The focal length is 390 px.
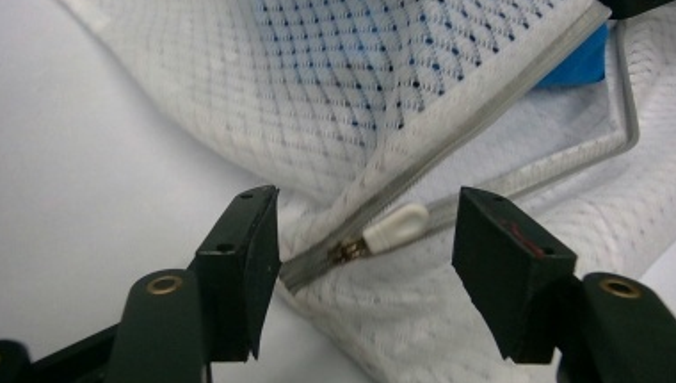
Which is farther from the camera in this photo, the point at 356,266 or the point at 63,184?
the point at 63,184

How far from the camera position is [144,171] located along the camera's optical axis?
16.1 centimetres

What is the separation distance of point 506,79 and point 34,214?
0.181m

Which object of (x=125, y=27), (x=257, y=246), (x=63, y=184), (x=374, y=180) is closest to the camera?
(x=257, y=246)

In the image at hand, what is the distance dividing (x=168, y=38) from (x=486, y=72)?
0.506 feet

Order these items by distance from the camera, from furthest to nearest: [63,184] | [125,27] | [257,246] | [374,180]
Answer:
[125,27] → [63,184] → [374,180] → [257,246]

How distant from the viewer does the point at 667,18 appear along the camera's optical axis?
20.6 cm

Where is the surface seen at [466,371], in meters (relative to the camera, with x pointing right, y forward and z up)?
(0.040, 0.118, -0.055)

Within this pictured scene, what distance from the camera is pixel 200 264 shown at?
6.7 cm

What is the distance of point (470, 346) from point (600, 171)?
0.343 feet

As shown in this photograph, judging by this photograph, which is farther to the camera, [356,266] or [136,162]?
[136,162]

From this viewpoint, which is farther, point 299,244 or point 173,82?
point 173,82

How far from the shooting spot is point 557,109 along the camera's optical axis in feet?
0.600

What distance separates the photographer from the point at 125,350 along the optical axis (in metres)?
0.050

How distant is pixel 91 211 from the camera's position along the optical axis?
15.2cm

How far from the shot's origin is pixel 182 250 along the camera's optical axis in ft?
0.478

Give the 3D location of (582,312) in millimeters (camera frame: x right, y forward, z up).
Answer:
(39, 62, -19)

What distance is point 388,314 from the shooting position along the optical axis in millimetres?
116

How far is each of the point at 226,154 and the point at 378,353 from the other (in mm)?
95

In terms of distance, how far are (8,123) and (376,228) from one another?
0.571ft

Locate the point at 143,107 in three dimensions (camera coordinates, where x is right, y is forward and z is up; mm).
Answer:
(-90, 176, 38)

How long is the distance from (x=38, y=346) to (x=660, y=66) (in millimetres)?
296

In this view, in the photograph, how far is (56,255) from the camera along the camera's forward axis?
0.143 m
